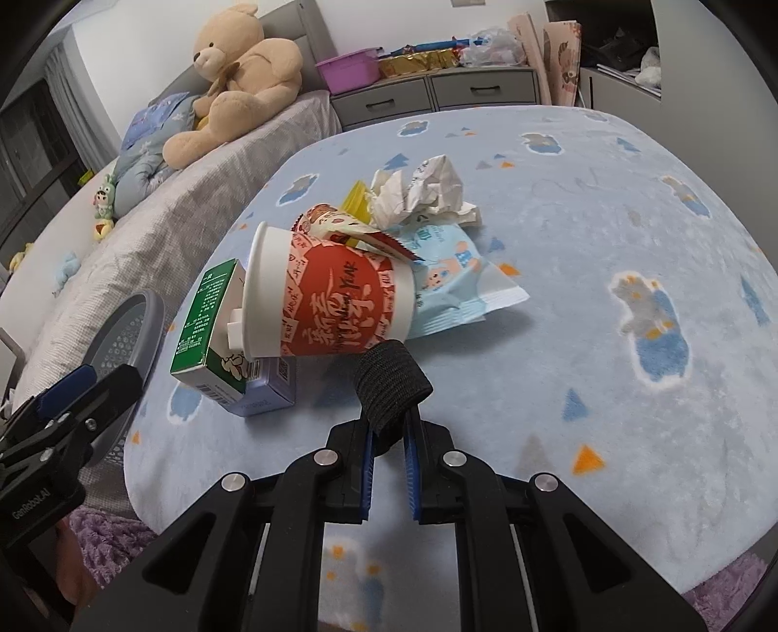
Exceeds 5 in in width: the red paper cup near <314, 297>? No.
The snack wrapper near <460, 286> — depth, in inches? 5.8 in.
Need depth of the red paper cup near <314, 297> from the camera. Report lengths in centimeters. 12.7 cm.
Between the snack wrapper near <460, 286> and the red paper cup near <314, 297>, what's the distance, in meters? 0.072 m.
